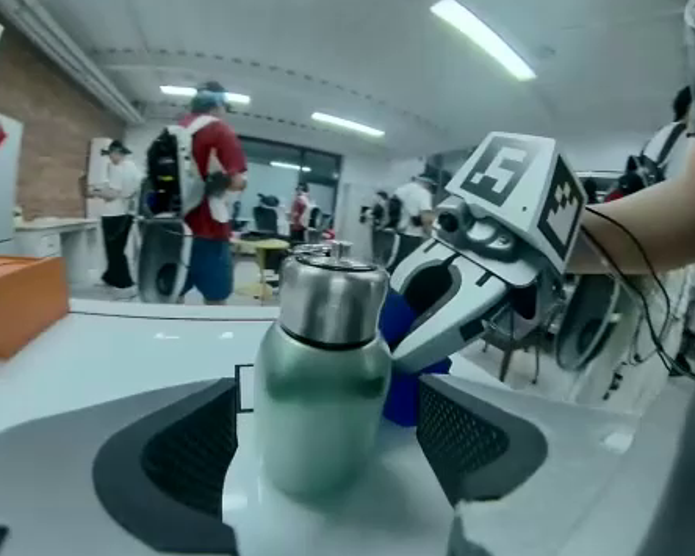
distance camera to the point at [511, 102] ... 237 cm
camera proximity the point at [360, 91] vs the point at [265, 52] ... The point at [265, 52]
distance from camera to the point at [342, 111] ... 349 cm
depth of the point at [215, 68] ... 206 cm
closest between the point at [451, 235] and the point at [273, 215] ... The point at [451, 235]
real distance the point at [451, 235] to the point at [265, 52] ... 337 cm
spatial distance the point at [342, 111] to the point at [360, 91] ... 71 cm
